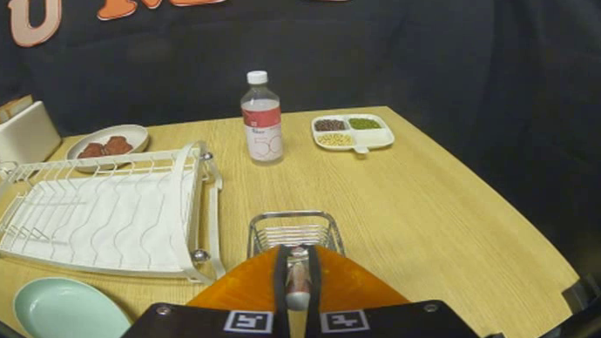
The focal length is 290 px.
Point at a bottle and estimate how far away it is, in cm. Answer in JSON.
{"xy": [259, 101], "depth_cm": 42.7}
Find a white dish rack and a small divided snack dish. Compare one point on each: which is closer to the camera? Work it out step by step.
White dish rack: pixel (104, 220), depth ≈ 34.2 cm
Small divided snack dish: pixel (356, 131), depth ≈ 58.4 cm
Depths: 34.2 < 58.4
Answer: white dish rack
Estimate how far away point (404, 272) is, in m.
0.277
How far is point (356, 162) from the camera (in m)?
0.508
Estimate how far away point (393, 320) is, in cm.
6.8
